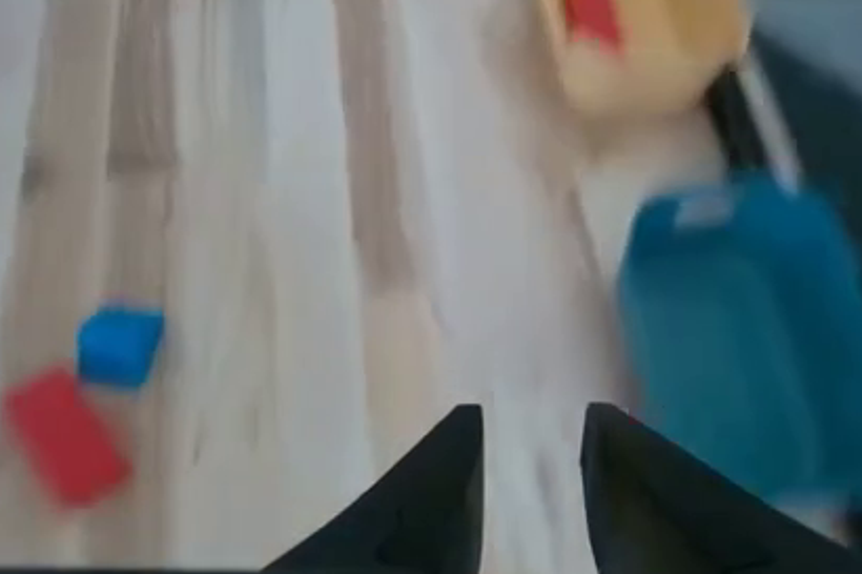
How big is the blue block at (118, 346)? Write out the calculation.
Real size ≈ 3.9 cm
Edge pixels: (113, 384), (124, 305)
Size in pixels = √((124 − 113)² + (384 − 305)²) = 80 px
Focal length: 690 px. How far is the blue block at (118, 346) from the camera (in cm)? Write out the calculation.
Depth = focal length × real size / size in pixels = 690 × 3.9 / 80 = 33.6 cm
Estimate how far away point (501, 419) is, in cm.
34.1
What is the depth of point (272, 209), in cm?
37.7
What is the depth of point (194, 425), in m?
0.324
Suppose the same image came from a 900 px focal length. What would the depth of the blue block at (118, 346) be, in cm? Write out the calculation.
Depth = focal length × real size / size in pixels = 900 × 3.9 / 80 = 43.9 cm
